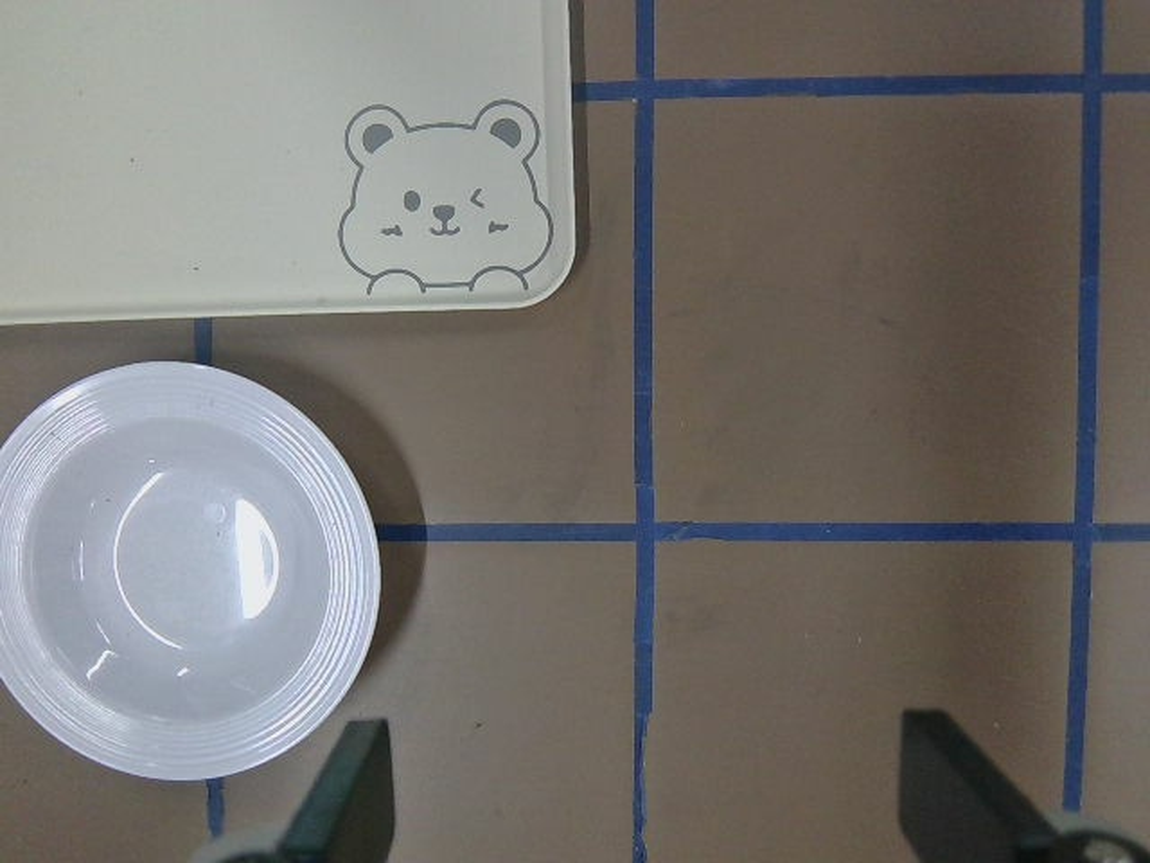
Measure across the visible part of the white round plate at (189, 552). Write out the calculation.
Actual size ~ 22.2 cm
Edges: (189, 365), (189, 777)
Apparent size = 777 - 365 = 412 px
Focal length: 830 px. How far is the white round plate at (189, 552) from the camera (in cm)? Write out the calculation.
Distance = focal length * actual size / apparent size = 830 * 22.2 / 412 = 44.7 cm
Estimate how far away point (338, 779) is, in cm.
12.3
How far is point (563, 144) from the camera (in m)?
0.442
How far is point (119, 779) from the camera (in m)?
0.477
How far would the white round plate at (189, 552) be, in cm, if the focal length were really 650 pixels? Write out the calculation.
Distance = focal length * actual size / apparent size = 650 * 22.2 / 412 = 35.0 cm
